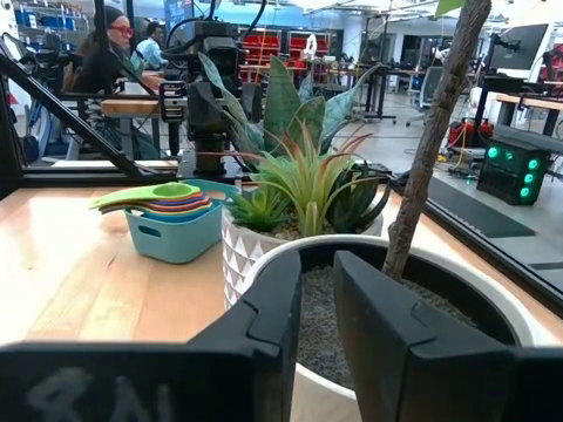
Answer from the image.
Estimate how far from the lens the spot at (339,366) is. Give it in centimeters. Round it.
17 centimeters, roughly.
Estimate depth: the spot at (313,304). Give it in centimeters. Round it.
It's roughly 21 centimeters from the lens.
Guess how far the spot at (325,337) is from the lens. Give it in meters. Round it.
0.19 meters or so.
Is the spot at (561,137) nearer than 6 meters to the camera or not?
yes
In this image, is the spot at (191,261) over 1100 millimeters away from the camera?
no
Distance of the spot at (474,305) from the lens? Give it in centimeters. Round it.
Somewhere near 21 centimeters.
